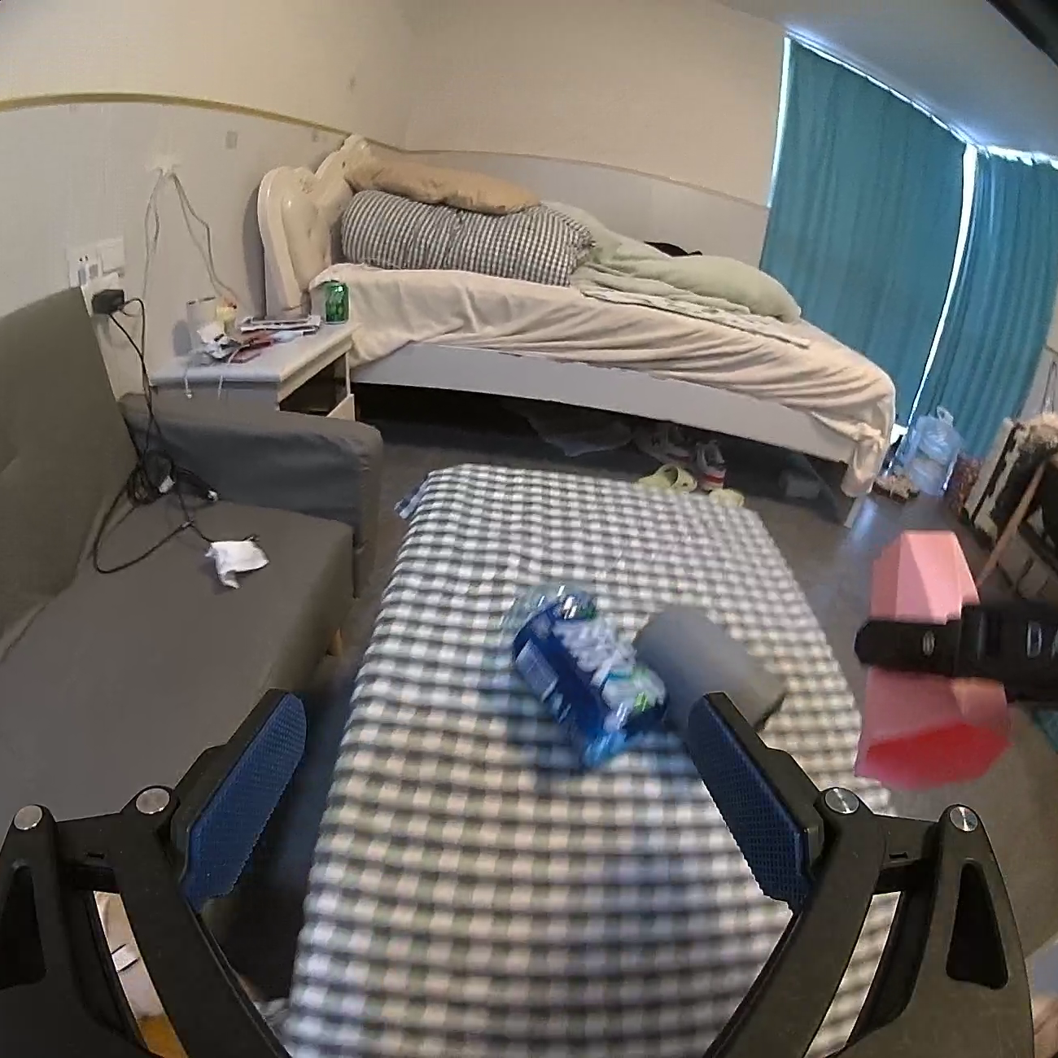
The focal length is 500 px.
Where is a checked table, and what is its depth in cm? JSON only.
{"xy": [514, 896], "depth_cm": 22.7}
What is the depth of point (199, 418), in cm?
77.0
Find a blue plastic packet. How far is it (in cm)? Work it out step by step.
Position in the image: (579, 668)
Edges: (539, 701), (625, 642)
Size in pixels = sqrt((625 - 539)^2 + (701 - 642)^2) = 104 px
Real size ≈ 6.3 cm
Distance = focal length * real size / size in pixels = 500 * 6.3 / 104 = 30.3 cm
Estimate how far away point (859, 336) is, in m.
2.37
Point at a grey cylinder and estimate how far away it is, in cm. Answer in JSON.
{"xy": [710, 660], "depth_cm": 28.9}
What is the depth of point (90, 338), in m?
0.62
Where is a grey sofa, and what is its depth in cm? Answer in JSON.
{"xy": [67, 636], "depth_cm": 53.8}
